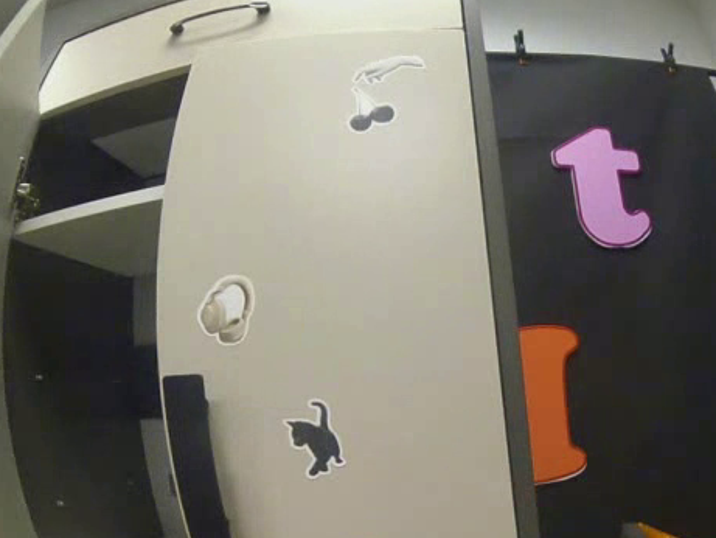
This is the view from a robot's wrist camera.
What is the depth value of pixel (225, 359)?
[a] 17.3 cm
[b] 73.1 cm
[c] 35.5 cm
[c] 35.5 cm
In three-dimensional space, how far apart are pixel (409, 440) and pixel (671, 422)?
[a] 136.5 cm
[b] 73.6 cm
[b] 73.6 cm
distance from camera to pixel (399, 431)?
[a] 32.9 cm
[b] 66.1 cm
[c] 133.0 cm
[a] 32.9 cm
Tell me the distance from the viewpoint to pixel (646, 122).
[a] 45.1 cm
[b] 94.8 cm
[b] 94.8 cm
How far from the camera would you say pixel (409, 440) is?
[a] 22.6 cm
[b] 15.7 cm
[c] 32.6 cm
[c] 32.6 cm
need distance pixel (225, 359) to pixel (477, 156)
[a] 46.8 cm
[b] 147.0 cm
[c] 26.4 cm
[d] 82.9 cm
[c] 26.4 cm
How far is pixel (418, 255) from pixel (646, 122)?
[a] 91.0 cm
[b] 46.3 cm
[a] 91.0 cm
